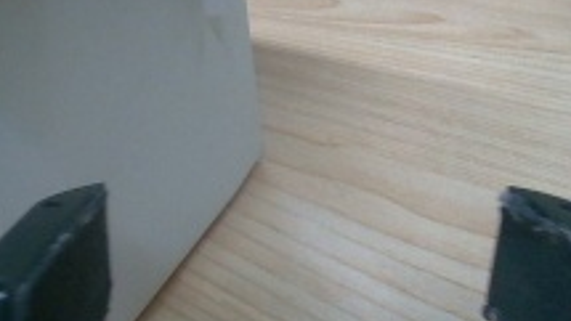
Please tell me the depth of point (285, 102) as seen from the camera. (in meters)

0.227 m

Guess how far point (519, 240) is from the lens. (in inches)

3.6 in

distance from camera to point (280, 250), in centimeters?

17.1 cm

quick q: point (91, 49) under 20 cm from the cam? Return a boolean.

true

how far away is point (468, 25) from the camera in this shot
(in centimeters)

25.6 cm

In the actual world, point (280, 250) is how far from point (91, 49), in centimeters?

8.4 cm

